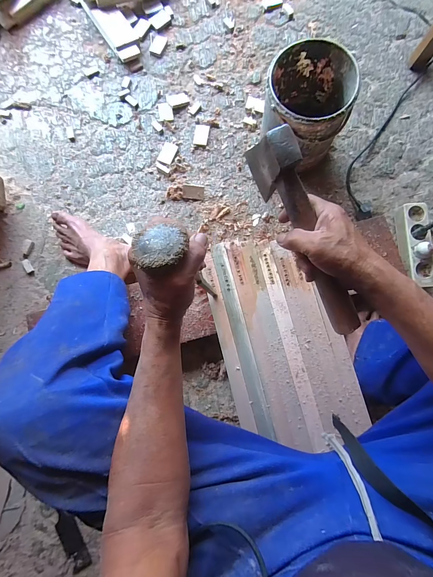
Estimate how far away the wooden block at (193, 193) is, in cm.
71.1
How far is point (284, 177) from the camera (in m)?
0.350
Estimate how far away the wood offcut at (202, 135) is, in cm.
74.0
